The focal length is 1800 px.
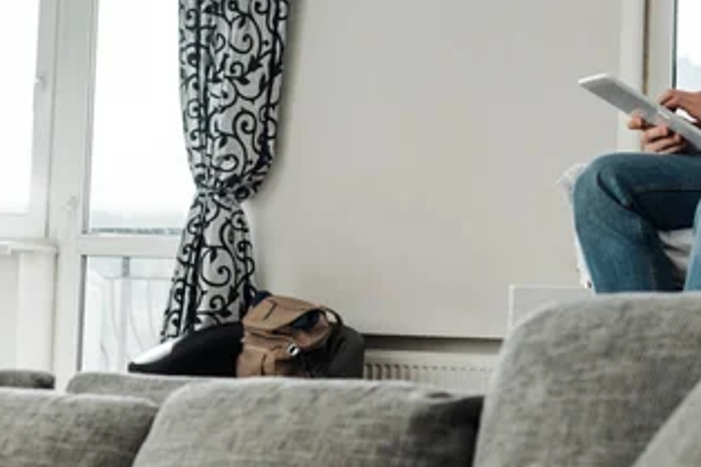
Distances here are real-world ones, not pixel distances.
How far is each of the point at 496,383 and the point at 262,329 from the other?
2942 mm

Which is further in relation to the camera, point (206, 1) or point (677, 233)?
point (206, 1)

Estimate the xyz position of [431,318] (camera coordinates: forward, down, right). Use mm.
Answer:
(4983, 235, 225)

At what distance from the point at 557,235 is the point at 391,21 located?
30.9 inches

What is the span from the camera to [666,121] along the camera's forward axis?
127 inches

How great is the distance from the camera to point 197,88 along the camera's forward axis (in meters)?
5.22

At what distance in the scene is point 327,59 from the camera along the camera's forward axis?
5.14 meters

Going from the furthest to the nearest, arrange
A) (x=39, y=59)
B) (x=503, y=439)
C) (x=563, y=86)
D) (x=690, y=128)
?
(x=39, y=59), (x=563, y=86), (x=690, y=128), (x=503, y=439)

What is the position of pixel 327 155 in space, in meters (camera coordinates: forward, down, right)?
(5.14, -0.22, -0.07)

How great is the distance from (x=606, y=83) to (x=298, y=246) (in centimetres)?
218

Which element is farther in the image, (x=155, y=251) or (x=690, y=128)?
(x=155, y=251)

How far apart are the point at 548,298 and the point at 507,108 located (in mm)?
1673

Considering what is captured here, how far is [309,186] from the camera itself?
16.9ft

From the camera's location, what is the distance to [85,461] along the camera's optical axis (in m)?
2.14

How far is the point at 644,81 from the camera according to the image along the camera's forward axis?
4.96 m

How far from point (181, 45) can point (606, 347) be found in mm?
3629

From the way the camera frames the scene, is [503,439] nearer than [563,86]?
Yes

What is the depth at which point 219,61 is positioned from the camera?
16.9 feet

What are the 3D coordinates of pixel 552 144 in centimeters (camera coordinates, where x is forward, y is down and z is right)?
(482, -24, 54)

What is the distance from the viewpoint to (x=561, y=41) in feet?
15.8

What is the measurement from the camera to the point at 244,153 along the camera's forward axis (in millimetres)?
5099

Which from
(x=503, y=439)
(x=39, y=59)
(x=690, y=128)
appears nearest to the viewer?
(x=503, y=439)

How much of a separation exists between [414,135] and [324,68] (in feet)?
1.11
